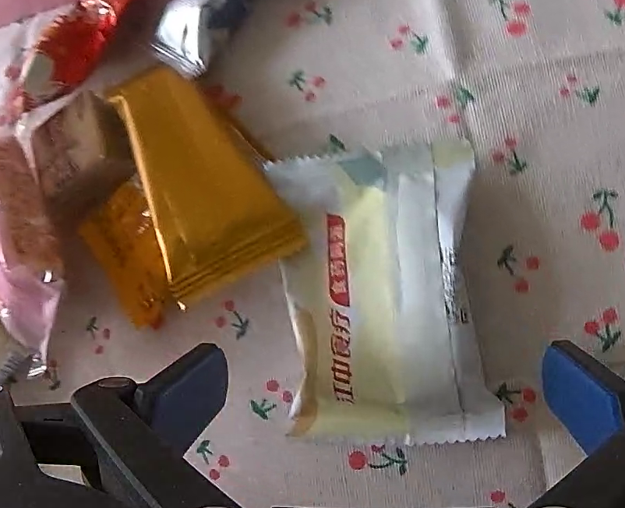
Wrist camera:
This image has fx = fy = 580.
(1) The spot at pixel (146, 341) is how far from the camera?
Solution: It's roughly 7.9 inches from the lens.
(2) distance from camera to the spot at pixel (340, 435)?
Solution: 6.3 inches, roughly.
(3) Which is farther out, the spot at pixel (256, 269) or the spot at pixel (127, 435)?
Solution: The more distant is the spot at pixel (256, 269).
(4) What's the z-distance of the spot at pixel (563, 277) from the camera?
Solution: Its depth is about 6.2 inches.
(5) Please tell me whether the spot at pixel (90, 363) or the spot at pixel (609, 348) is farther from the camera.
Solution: The spot at pixel (90, 363), it's more distant.
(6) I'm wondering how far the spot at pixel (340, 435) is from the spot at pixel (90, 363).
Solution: ~4.1 inches
